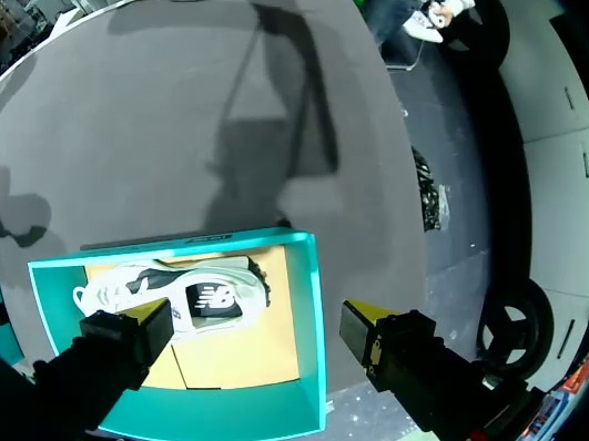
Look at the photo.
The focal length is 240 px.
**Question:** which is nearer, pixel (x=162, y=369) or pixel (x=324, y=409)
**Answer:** pixel (x=324, y=409)

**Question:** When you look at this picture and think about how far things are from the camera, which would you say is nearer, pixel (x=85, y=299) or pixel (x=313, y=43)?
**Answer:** pixel (x=85, y=299)

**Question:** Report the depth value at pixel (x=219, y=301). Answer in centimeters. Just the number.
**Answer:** 29.0

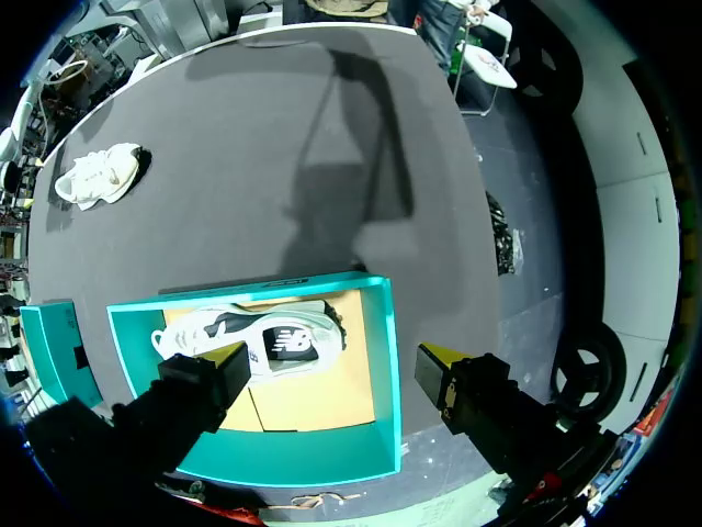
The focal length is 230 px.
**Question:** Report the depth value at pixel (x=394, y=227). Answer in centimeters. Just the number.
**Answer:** 36.9

